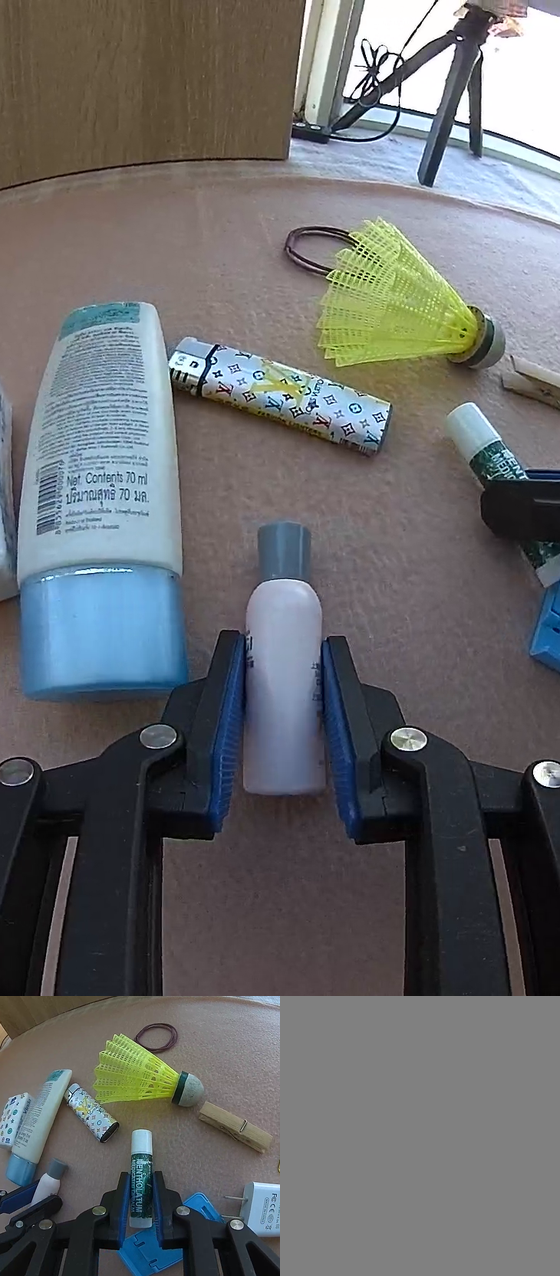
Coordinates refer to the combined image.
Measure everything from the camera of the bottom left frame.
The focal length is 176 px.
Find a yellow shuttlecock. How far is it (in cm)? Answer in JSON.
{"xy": [140, 1077], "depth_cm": 12.2}
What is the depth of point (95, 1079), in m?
0.187
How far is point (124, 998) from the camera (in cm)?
25.3
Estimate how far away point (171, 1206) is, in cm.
8.5
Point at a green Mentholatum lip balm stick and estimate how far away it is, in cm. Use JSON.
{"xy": [141, 1176], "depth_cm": 11.7}
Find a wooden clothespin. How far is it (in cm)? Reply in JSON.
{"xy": [235, 1126], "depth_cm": 11.2}
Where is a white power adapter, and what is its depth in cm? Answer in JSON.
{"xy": [276, 1209], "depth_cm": 7.5}
